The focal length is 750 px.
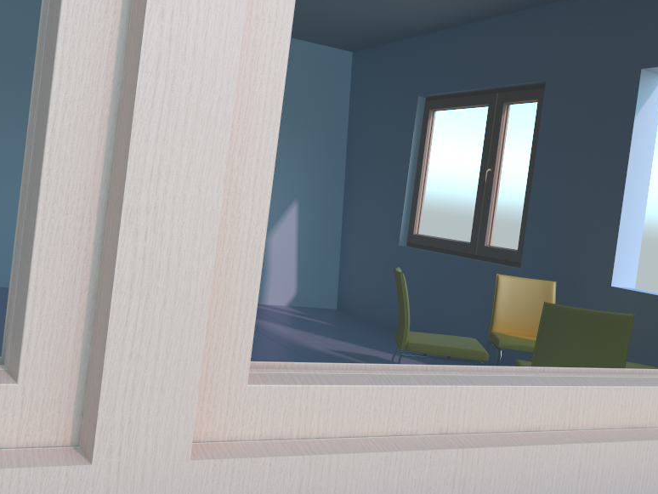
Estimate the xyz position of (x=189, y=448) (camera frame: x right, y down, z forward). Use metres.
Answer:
(-0.10, 0.14, 0.54)

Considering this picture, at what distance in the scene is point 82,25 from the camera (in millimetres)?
501

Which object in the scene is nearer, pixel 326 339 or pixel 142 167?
pixel 142 167

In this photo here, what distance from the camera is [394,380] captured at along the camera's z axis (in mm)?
663

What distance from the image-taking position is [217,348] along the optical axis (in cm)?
57

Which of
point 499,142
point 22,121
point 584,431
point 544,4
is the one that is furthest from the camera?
point 22,121

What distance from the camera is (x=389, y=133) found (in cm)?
667

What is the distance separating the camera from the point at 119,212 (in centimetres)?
51

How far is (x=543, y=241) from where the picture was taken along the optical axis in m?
4.93

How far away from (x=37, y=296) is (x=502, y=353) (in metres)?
4.92

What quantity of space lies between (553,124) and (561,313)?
2266 mm

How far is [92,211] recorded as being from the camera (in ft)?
1.70

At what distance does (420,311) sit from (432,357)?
2.45 meters

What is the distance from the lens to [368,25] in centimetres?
626

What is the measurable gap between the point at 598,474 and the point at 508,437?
0.11 meters

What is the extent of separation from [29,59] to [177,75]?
19.8 ft

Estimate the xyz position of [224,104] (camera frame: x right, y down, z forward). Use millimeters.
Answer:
(-74, -101, 528)

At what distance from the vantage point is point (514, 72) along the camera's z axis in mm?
5304

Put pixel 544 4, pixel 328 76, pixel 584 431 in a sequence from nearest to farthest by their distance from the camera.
pixel 584 431 → pixel 544 4 → pixel 328 76

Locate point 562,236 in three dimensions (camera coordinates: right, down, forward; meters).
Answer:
(1.47, -0.07, 4.79)

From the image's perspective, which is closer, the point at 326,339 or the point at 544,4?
the point at 544,4

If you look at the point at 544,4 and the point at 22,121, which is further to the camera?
the point at 22,121

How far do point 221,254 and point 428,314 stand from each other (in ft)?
18.0
